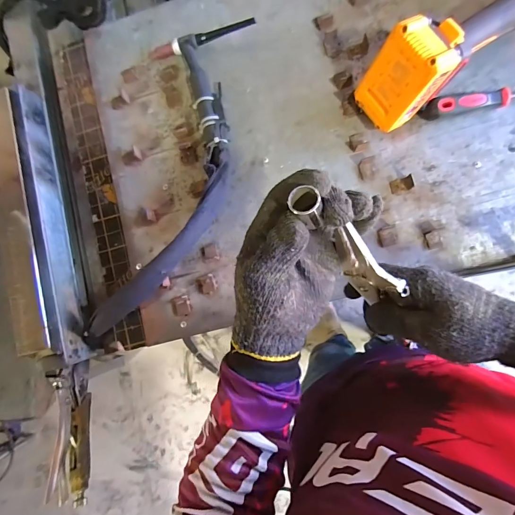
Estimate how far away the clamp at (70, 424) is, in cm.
47.1
